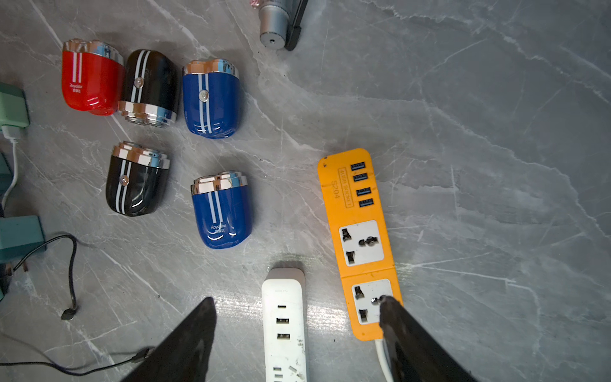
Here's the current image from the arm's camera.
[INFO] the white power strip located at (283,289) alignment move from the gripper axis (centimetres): left 2, down 9
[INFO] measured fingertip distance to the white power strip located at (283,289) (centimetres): 12
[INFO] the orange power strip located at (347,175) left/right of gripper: right
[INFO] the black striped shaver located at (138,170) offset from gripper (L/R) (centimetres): left 16
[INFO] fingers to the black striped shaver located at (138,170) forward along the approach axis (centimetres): 14
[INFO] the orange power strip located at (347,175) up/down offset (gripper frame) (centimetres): up 1
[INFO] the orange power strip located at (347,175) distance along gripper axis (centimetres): 11
